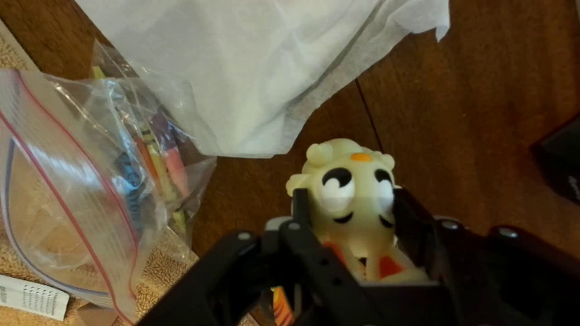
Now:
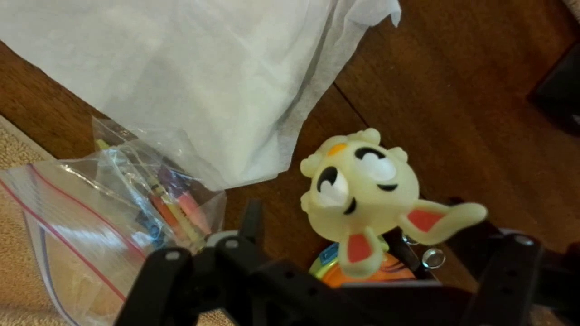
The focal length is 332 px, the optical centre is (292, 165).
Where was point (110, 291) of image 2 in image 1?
[71, 229]
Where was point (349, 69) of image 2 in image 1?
[375, 69]
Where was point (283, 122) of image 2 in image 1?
[295, 104]
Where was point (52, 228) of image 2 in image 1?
[27, 148]
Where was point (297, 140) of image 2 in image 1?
[303, 126]
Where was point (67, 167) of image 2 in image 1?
[57, 86]
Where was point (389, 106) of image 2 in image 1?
[402, 118]
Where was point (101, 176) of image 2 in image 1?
[92, 106]
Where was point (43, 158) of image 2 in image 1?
[27, 68]
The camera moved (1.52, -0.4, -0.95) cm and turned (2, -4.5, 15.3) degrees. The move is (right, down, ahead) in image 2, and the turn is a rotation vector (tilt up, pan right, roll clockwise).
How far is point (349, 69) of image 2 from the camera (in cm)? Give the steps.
Match in image 1: (375, 69)
Lens distortion: small
Corrected for the turn = (375, 69) rotated by (-2, 4.5, -15.3) degrees = (375, 57)
Disparity in x = 375 − 349 = 26 px
Pixels from centre = 375 − 292 = 83 px
Depth = (focal length × move right − pixels from centre × move ahead) ÷ disparity = (332 × 1.52 − 83 × (-0.95)) ÷ 26 = (504.64 − (-78.85)) ÷ 26 = 583.49 ÷ 26 = 22.4 cm
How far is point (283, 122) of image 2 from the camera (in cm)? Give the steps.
Match in image 1: (295, 104)
Lens distortion: small
Corrected for the turn = (295, 104) rotated by (-2, 4.5, -15.3) degrees = (306, 114)
Disparity in x = 306 − 283 = 23 px
Pixels from centre = 306 − 292 = 14 px
Depth = (focal length × move right − pixels from centre × move ahead) ÷ disparity = (332 × 1.52 − 14 × (-0.95)) ÷ 23 = (504.64 − (-13.3)) ÷ 23 = 517.94 ÷ 23 = 22.5 cm
